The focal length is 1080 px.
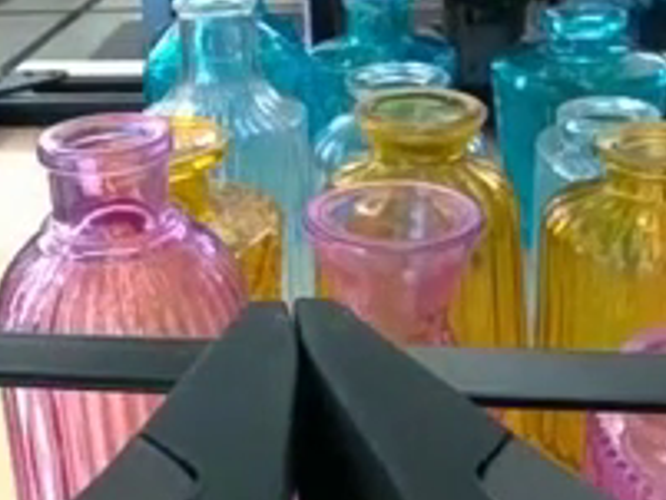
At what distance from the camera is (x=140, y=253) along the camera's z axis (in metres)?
0.23

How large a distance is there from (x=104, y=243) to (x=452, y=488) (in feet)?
0.54

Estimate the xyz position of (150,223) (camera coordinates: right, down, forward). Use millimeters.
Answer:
(-40, -6, 230)

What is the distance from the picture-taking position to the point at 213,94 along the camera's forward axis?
357 millimetres

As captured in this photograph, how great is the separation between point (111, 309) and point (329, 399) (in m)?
0.14

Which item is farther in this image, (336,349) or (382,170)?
(382,170)

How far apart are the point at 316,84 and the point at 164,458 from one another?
377 mm

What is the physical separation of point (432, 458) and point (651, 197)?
238 millimetres

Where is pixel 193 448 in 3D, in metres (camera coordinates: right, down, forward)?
(-0.009, 0.013, 0.072)

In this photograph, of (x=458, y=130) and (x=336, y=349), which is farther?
(x=458, y=130)

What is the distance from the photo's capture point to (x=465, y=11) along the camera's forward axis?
723 millimetres

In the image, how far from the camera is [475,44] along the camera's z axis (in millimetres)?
728

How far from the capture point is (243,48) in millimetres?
362

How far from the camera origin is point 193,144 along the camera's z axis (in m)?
0.31

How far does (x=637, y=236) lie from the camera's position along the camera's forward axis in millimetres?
295

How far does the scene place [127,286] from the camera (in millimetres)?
222

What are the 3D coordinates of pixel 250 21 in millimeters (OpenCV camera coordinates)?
(-29, -78, 361)

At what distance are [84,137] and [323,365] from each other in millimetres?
152

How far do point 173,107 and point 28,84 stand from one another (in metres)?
0.50

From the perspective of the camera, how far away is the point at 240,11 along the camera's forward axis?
35.8 cm
